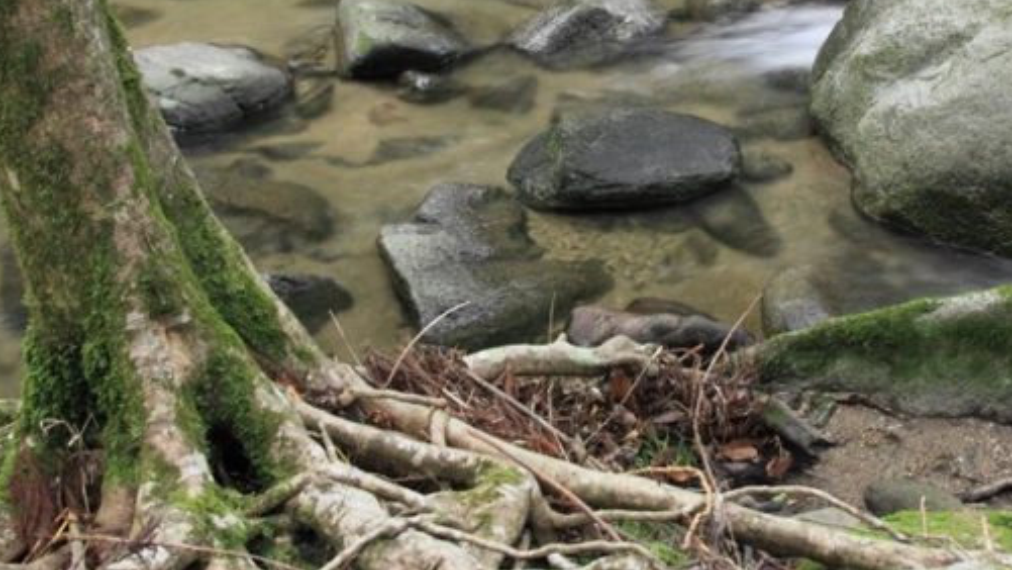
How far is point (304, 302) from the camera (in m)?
5.949
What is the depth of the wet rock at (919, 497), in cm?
446.5
